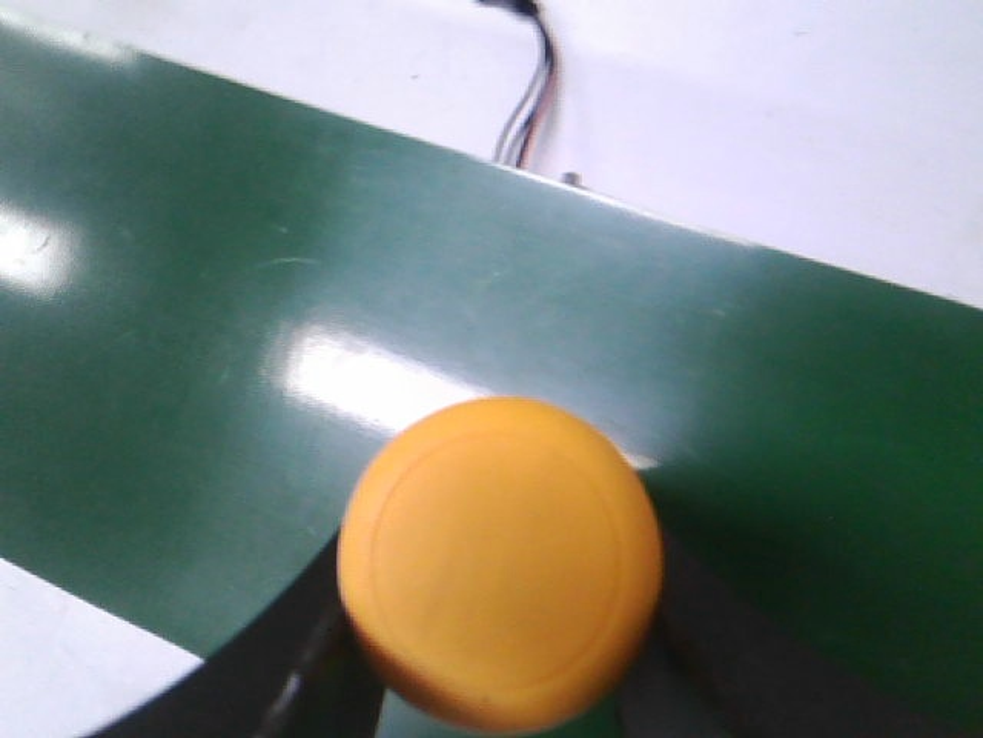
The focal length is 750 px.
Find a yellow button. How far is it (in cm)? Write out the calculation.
Location: (499, 558)
Edge pixels: (355, 491), (644, 636)
Span in the image = √((644 - 355)² + (636 - 491)²) = 323 px
Physical span ≈ 3.5 cm
Depth = focal length · physical span / span in the image = 750 · 3.5 / 323 = 8.1 cm
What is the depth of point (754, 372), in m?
0.18
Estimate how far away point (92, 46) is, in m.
0.23
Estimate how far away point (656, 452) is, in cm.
18.4
